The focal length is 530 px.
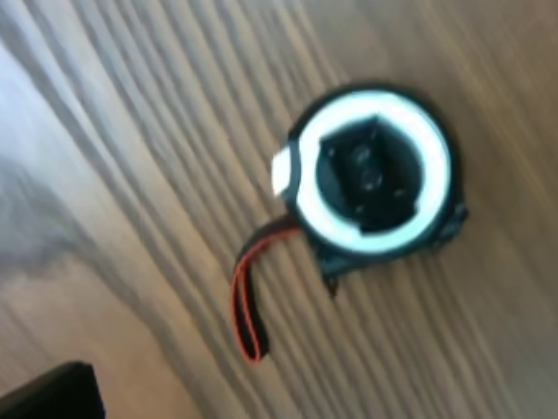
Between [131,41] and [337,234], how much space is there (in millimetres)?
98

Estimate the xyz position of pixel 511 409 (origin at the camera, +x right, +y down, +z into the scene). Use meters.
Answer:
(0.091, 0.079, 0.200)

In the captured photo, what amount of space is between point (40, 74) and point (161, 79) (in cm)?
4.2

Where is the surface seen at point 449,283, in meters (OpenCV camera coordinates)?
(0.063, 0.028, 0.191)

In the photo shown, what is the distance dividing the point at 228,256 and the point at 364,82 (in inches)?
3.13

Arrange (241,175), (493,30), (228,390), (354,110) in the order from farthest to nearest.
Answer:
(228,390) > (241,175) > (493,30) > (354,110)

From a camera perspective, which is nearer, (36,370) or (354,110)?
(354,110)

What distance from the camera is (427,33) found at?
17.2 cm

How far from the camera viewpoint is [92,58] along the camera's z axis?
18.9cm

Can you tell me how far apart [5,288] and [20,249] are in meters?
0.017

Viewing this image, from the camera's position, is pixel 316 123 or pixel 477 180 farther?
pixel 477 180

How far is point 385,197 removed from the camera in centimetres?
14.8

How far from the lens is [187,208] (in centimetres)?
19.8

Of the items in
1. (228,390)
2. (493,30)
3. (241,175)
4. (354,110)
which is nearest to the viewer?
(354,110)

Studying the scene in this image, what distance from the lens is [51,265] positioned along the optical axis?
0.211 meters

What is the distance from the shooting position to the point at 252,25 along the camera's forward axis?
7.05 inches

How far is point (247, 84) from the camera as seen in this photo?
7.24 inches

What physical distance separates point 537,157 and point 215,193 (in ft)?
0.377

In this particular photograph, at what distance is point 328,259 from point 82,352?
4.50 inches

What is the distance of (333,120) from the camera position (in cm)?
14.7

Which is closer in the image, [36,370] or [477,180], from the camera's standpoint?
[477,180]

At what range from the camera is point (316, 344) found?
0.668 feet

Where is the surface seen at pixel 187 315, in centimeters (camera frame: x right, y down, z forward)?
(-3.4, 4.0, 20.8)
